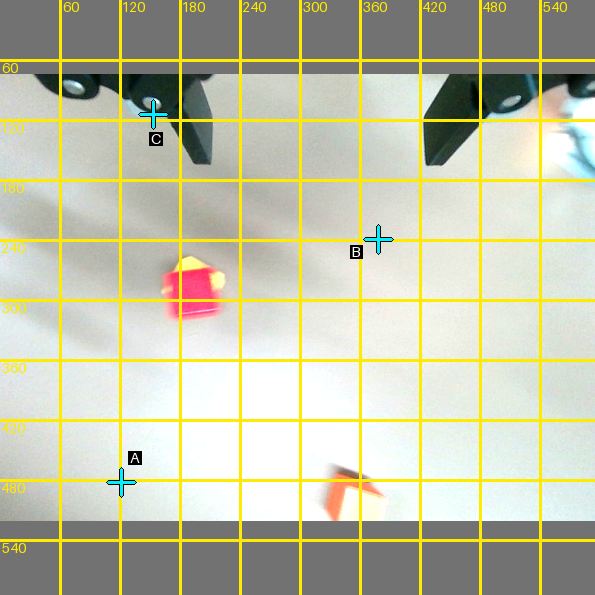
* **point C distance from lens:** 20.4 in
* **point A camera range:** 17.0 in
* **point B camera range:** 21.3 in
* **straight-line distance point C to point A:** 19.5 in
